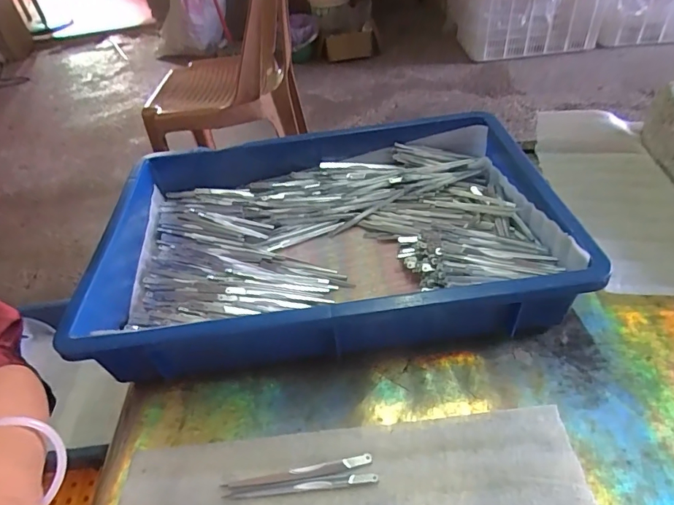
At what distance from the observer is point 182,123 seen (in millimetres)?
1128

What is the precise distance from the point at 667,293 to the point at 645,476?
0.567 ft

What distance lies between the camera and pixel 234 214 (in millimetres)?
522

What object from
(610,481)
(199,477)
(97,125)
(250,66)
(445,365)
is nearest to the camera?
(610,481)

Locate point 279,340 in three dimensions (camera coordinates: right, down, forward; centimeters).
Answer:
(-4.5, 6.9, 34.8)

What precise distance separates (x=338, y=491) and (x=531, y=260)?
9.57 inches

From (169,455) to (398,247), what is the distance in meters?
0.28

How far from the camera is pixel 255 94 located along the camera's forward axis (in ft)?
3.74

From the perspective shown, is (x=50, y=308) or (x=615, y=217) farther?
(x=50, y=308)

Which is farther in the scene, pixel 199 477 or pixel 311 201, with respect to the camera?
pixel 311 201

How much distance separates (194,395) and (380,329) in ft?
0.56

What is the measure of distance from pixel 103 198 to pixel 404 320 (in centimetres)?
173.0

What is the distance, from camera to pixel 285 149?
545mm

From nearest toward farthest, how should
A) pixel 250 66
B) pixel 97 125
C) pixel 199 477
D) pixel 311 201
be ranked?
pixel 199 477 < pixel 311 201 < pixel 250 66 < pixel 97 125

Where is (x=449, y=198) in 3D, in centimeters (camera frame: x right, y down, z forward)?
(12.4, -5.9, 49.2)

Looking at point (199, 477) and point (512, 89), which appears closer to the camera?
point (199, 477)

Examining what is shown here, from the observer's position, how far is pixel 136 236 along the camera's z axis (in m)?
0.49

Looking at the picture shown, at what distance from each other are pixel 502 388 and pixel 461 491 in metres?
0.09

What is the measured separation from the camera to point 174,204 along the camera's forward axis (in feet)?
1.78

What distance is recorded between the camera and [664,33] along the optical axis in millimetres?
2099

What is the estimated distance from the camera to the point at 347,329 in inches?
13.38

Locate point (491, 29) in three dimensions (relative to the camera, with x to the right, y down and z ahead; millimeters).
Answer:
(646, -934, 1868)

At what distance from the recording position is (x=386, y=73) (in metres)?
2.17
